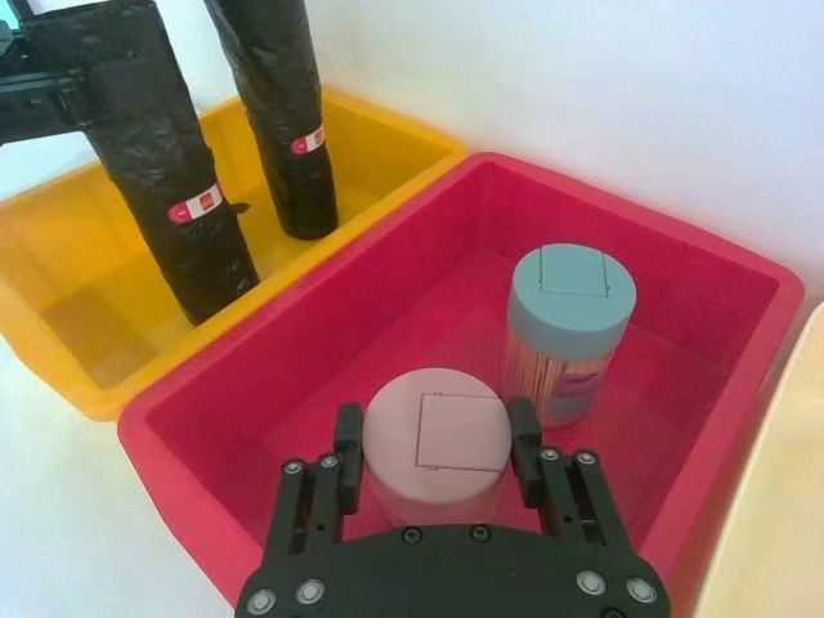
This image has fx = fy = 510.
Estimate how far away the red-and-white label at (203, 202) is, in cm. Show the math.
Actual size ≈ 2.6 cm
Opposite edges: (171, 218), (221, 194)
Apparent size = √((221 - 171)² + (218 - 194)²) = 55 px
Depth = focal length × actual size / apparent size = 510 × 2.6 / 55 = 24.1 cm
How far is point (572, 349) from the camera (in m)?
0.196
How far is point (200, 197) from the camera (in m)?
0.232
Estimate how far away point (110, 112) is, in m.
0.192
